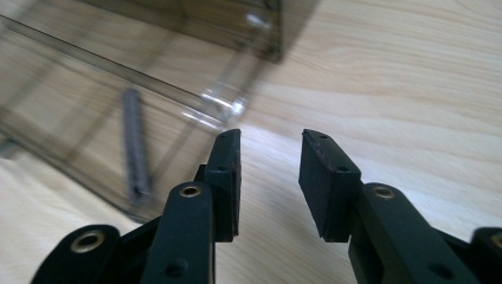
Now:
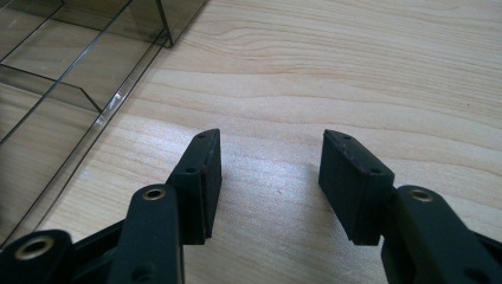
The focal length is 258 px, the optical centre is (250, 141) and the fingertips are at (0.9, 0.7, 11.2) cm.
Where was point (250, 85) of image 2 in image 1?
[351, 105]
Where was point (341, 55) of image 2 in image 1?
[444, 78]
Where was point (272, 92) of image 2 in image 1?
[372, 114]
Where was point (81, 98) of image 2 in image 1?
[208, 107]
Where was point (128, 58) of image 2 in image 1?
[242, 70]
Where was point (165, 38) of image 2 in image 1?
[272, 53]
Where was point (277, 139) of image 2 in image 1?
[376, 159]
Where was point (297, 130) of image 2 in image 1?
[396, 153]
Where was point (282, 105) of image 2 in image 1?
[381, 128]
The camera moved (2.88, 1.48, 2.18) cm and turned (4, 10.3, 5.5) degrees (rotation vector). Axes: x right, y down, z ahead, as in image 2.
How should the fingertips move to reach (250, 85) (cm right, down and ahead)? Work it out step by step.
Same point in image 1: (351, 105)
Lens distortion: small
With the camera's turn undone = (351, 105) rotated by (-4, -10.3, -5.5) degrees = (297, 118)
Parallax in x = 297 - 250 = 47 px
Pixels from centre = 297 - 250 = 47 px
Depth = (focal length · move right - pixels from centre · move ahead) / parallax = (258 · 2.88 - 47 · 2.18) / 47 = (743.04 - 102.46) / 47 = 640.58 / 47 = 13.6 cm
Right of the camera = (x - centre x) · depth / focal length = (250 - 250) · 13.6 / 258 = 0.0 cm
Down from the camera = (y - centre y) · depth / focal length = (85 - 141) · 13.6 / 258 = -3.0 cm
Offset = (right, down, depth) - fingertips = (0.0, -3.0, 13.6) - (0.9, 0.7, 11.2) = (-0.9, -3.7, 2.4) cm
Would the fingertips close on that exact spot? no
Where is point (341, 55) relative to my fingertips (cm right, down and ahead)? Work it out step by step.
Same point in image 1: (444, 78)
Lens distortion: small
With the camera's turn undone = (444, 78) rotated by (-4, -10.3, -5.5) degrees = (372, 88)
Parallax in y = 88 - 55 = 33 px
Pixels from centre = 88 - 141 = -53 px
Depth = (focal length · move down - pixels from centre · move ahead) / parallax = (258 · 1.48 - (-53) · 2.18) / 33 = (381.84 - (-115.54)) / 33 = 497.38 / 33 = 15.1 cm
Right of the camera = (x - centre x) · depth / focal length = (341 - 250) · 15.1 / 258 = 5.3 cm
Down from the camera = (y - centre y) · depth / focal length = (55 - 141) · 15.1 / 258 = -5.0 cm
Offset = (right, down, depth) - fingertips = (5.3, -5.0, 15.1) - (0.9, 0.7, 11.2) = (4.4, -5.7, 3.9) cm
Would the fingertips close on that exact spot? no
